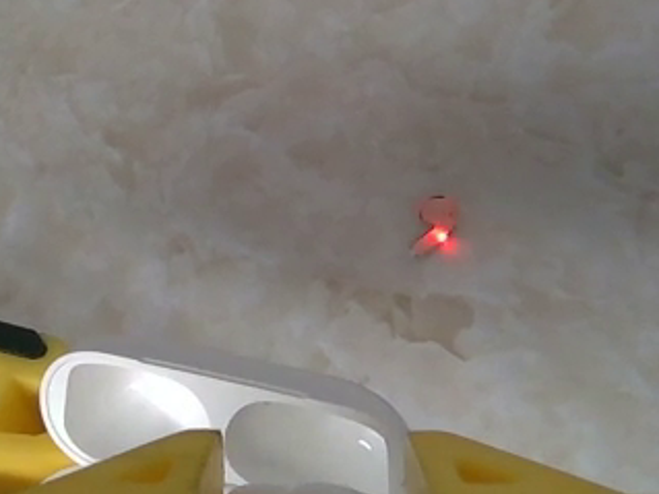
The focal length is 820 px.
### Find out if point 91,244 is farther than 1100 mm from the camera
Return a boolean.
false

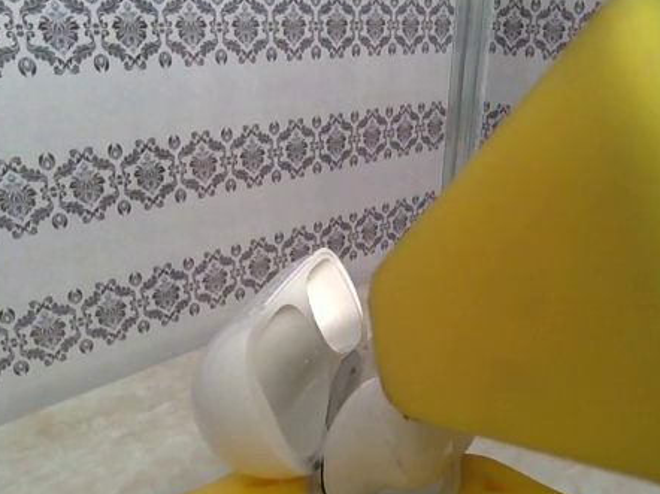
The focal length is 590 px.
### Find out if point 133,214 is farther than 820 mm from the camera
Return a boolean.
false

